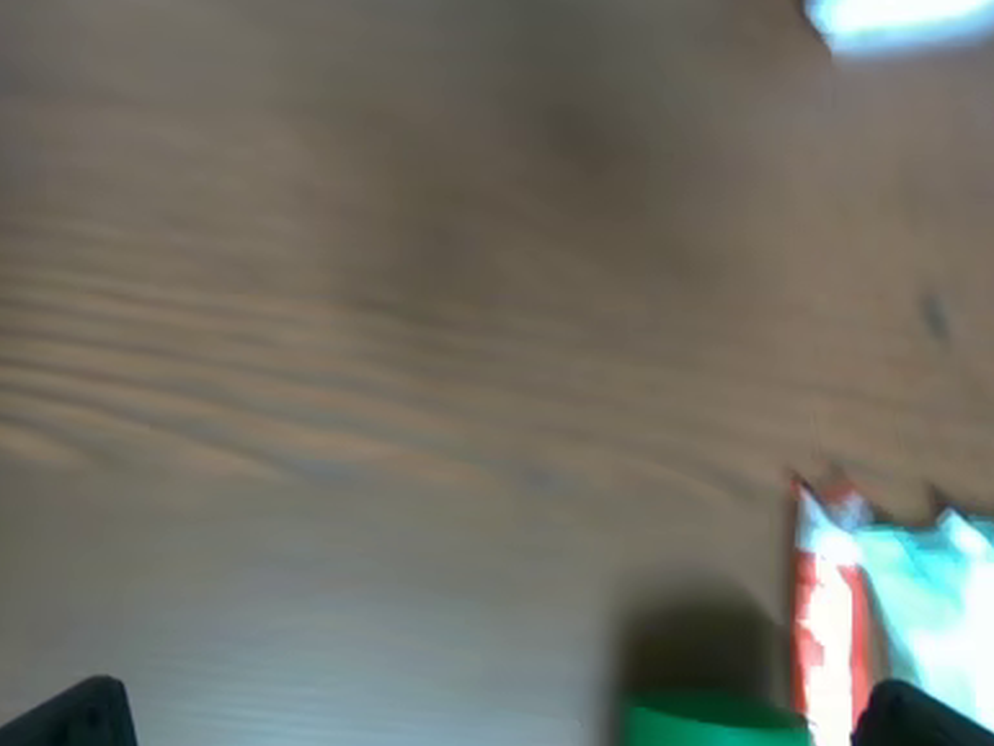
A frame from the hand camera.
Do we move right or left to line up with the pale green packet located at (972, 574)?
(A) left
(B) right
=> (B)
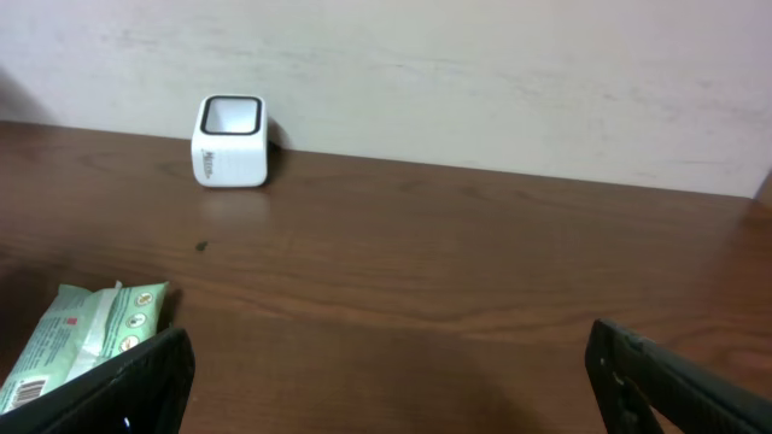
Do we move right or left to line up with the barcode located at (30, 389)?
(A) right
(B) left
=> (B)
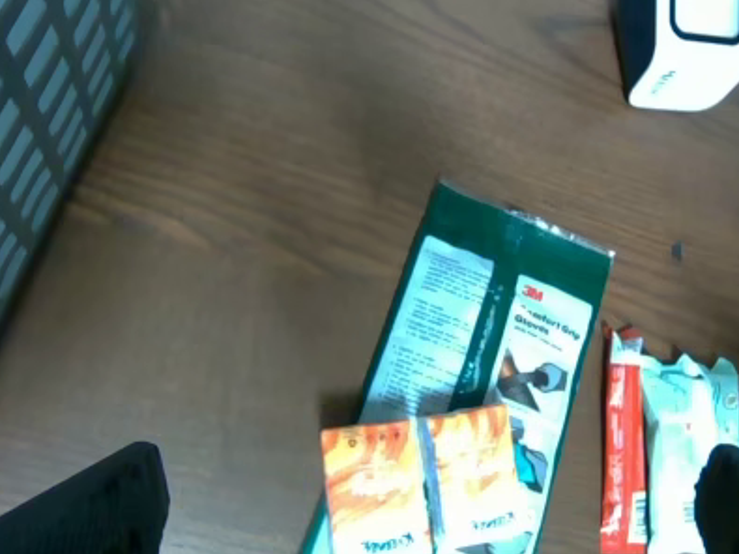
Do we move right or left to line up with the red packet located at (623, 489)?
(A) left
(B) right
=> (B)
